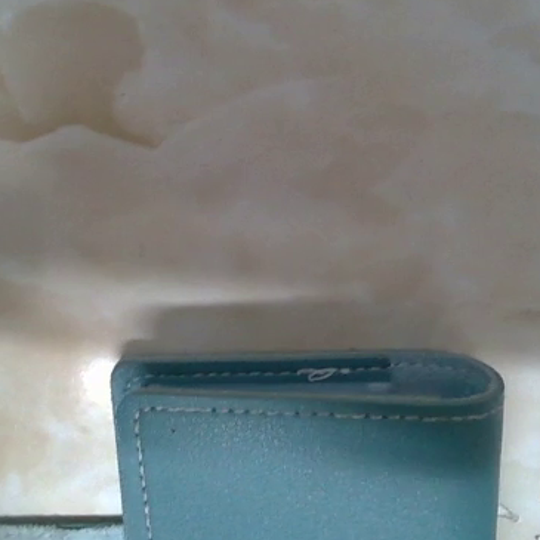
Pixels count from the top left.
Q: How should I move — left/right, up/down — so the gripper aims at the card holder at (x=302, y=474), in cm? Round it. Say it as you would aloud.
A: right one centimetre, then down one centimetre
